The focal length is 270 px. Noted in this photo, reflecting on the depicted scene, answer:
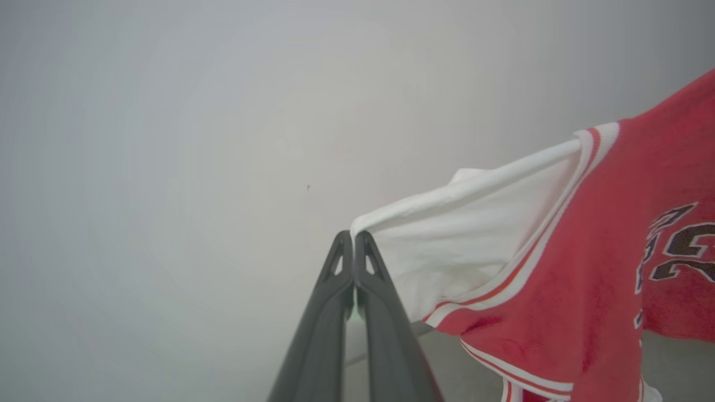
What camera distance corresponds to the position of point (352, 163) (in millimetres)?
428

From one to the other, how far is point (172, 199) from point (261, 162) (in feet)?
0.46

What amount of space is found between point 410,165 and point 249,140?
0.25 m

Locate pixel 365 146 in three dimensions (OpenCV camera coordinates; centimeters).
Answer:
(1.4, -7.3, 42.2)

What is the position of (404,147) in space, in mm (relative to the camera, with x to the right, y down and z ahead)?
(76, -73, 432)

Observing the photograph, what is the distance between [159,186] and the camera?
1.281 ft

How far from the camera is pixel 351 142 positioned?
1.370ft

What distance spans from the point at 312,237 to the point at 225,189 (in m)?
0.15

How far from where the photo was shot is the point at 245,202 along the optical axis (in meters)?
0.42

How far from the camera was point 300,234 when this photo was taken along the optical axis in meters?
0.45

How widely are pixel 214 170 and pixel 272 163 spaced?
0.08m

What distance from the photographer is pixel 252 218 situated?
42.9cm

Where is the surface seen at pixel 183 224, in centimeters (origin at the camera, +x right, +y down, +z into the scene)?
(-25.9, 4.7, 40.6)

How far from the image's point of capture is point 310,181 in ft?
1.41

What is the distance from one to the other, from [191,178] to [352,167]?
0.784 feet

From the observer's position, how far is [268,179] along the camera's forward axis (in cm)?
42.0

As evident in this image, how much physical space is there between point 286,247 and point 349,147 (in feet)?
0.64

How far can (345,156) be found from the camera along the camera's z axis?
1.388ft
